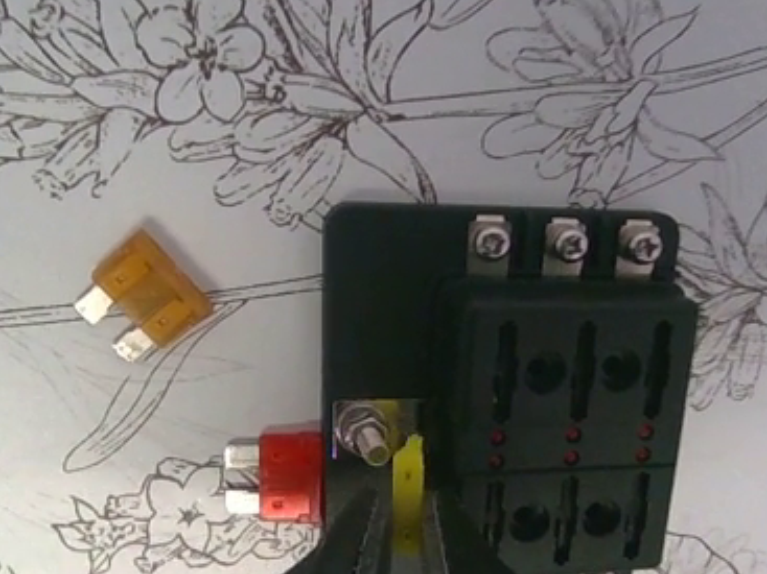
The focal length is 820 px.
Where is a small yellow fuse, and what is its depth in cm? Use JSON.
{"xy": [138, 280], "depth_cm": 14.7}
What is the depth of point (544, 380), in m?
0.153
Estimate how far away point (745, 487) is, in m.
0.193
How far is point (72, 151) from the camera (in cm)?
14.1
